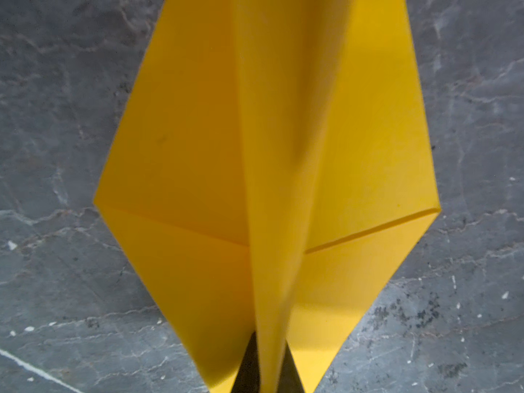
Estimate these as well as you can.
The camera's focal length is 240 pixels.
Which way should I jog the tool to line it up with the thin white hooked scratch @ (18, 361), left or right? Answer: left
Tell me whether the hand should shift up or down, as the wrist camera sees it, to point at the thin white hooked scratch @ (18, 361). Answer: down
